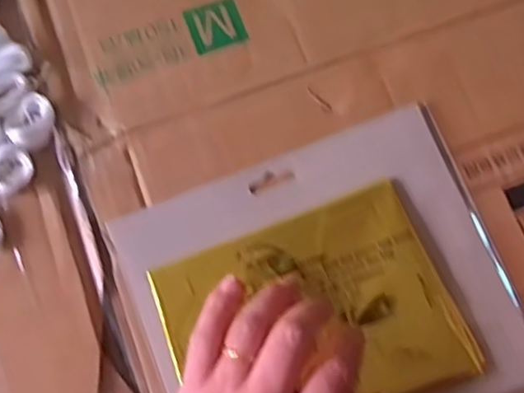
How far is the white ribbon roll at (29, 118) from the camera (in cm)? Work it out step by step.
Opposite edges: (29, 91), (29, 152)
True size ≈ 3.6 cm
Apparent size = 152 - 91 = 61 px
Focal length ≈ 650 px
Distance = focal length · true size / apparent size = 650 · 3.6 / 61 = 38.4 cm
